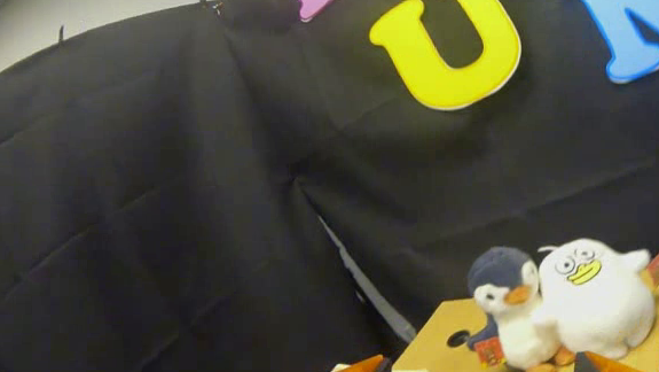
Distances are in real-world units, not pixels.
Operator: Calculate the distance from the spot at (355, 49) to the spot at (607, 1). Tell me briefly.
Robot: Estimated: 59.9 cm.
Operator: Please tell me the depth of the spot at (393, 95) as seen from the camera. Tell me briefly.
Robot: 85.2 cm, roughly.
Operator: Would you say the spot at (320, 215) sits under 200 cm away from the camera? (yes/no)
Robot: Yes
